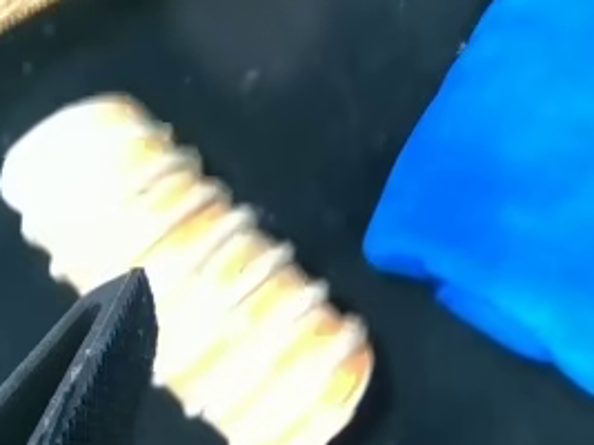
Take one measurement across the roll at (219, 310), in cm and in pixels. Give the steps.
Actual span ~ 14.3 cm
Edge pixels: (36, 127), (340, 431)
Span in the image = sqrt((340 - 36)**2 + (431 - 127)**2) = 430 px
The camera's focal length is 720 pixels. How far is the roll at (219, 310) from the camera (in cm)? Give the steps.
Depth = focal length * actual span / span in the image = 720 * 14.3 / 430 = 23.9 cm
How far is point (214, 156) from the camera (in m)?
0.28
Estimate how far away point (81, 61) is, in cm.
27.3
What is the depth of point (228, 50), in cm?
28.0
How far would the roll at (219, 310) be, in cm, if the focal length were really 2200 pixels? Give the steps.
Depth = focal length * actual span / span in the image = 2200 * 14.3 / 430 = 73.2 cm
